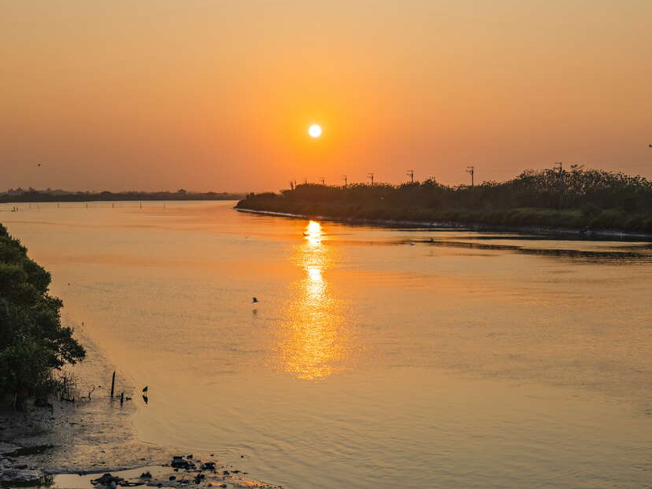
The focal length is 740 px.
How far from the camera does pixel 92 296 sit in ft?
147

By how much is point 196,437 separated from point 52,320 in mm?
7250

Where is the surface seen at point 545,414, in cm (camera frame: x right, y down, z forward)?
(594, 459, 2020)

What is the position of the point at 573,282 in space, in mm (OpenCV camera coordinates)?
(17342, 2696, 52400)

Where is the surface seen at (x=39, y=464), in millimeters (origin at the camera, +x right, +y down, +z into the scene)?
(-5862, 4501, 15157)

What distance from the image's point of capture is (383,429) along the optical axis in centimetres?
1882

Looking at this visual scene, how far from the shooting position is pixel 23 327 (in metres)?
20.7

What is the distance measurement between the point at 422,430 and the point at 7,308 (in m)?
12.0

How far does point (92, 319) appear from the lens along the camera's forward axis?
36.2m

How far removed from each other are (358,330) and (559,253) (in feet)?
170

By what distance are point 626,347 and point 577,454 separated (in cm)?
1387

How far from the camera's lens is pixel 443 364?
87.0ft

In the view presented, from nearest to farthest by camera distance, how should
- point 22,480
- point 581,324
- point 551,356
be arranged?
point 22,480 < point 551,356 < point 581,324

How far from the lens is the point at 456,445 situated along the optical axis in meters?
17.7

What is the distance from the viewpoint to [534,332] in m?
33.0

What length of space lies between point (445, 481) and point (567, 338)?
18.0 meters

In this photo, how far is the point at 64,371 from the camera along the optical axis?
78.4ft

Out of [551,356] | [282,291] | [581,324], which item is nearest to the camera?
[551,356]

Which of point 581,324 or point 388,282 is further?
point 388,282

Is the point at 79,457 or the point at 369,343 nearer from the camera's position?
the point at 79,457

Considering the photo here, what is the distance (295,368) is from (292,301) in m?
18.7

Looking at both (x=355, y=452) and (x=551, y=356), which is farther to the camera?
(x=551, y=356)

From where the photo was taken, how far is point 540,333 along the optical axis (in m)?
32.8
